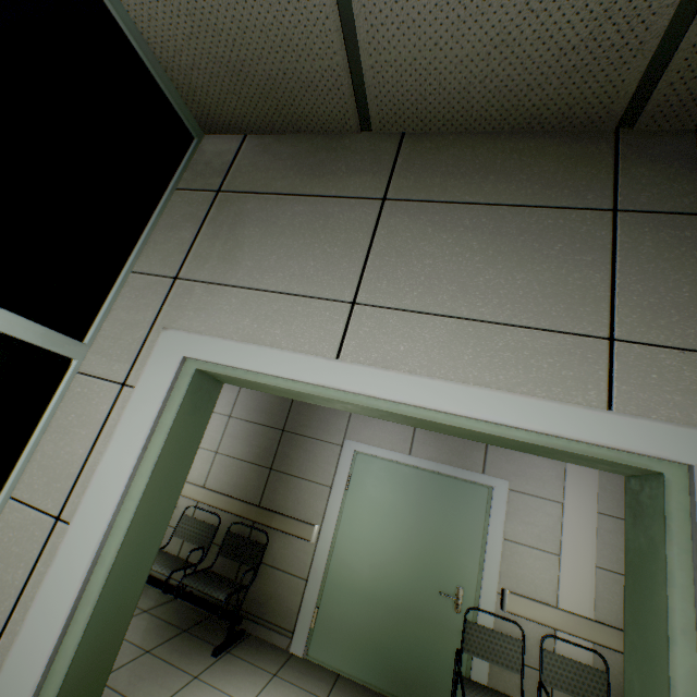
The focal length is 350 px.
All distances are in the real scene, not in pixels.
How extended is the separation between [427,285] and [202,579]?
12.6ft

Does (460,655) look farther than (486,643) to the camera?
No

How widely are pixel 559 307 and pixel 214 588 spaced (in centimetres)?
391

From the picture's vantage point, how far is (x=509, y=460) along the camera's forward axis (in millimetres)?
3836

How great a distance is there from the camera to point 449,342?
3.75ft

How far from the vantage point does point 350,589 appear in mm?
3670

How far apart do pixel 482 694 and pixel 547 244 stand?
361 cm

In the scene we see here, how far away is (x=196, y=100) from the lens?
1672 millimetres

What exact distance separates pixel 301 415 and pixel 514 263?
3.73m

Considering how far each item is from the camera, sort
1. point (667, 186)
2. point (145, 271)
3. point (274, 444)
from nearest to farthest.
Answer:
point (667, 186) → point (145, 271) → point (274, 444)

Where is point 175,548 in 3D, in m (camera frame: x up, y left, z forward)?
(-2.43, 2.10, 4.24)

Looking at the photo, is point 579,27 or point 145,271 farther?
point 145,271

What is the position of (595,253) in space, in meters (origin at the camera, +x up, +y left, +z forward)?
(0.32, -0.82, 1.15)

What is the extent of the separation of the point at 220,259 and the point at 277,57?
32.7 inches

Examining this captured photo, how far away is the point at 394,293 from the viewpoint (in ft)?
4.12

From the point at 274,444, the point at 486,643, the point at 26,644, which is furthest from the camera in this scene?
the point at 274,444

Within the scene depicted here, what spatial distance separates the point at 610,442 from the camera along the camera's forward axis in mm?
922

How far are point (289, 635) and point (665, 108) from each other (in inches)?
192

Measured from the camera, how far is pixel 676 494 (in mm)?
870

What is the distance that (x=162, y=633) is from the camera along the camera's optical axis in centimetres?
329

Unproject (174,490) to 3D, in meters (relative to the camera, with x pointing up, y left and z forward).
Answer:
(-0.54, 0.66, 1.32)

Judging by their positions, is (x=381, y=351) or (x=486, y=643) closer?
(x=381, y=351)

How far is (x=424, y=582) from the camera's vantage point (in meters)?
3.56
